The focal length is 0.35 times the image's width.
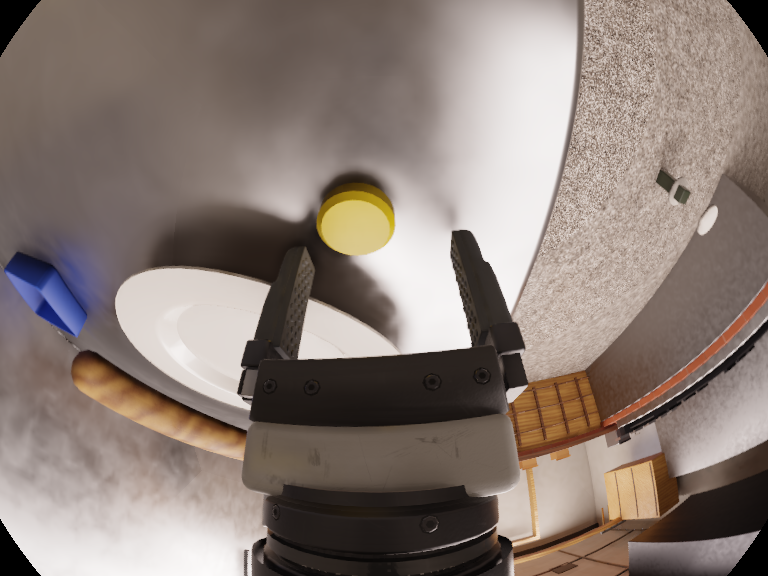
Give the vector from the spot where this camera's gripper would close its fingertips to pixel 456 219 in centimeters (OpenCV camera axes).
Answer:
(3.8, -1.5, -0.3)

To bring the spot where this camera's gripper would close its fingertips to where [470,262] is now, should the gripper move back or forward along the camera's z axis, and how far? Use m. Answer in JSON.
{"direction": "back", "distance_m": 0.025}

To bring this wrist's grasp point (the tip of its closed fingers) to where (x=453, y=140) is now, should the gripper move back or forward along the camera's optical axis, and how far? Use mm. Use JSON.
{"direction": "back", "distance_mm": 33}

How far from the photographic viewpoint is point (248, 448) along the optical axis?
0.06 metres

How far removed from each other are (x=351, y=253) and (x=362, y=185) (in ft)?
0.11

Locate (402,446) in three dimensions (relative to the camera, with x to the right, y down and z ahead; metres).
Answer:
(0.004, 0.036, 0.054)

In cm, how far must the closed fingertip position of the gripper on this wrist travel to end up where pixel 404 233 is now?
1.6

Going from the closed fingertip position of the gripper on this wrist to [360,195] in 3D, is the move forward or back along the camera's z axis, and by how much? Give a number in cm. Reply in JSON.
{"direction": "back", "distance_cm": 2.3}

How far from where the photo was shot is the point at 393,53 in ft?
0.23

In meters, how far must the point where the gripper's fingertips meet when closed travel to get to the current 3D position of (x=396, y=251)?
0.02

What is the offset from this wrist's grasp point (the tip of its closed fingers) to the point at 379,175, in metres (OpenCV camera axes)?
(0.001, -0.030, -0.020)

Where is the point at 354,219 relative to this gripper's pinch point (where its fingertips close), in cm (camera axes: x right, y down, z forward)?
(-1.0, -1.1, -1.6)

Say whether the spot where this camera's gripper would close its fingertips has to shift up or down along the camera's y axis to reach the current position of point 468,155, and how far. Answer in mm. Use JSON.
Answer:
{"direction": "up", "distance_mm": 38}

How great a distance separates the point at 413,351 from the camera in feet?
0.74

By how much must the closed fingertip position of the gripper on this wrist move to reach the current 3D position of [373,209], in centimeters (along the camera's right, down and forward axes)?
(-0.2, -1.5, -1.9)

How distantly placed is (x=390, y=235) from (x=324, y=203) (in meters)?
0.03

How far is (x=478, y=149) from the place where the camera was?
0.323ft

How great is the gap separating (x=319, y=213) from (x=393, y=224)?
3.3 centimetres

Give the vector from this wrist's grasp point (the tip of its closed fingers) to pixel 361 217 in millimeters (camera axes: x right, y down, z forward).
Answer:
(-7, -12, -17)

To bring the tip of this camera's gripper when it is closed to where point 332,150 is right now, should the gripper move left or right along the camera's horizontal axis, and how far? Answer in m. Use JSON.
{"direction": "left", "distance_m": 0.019}
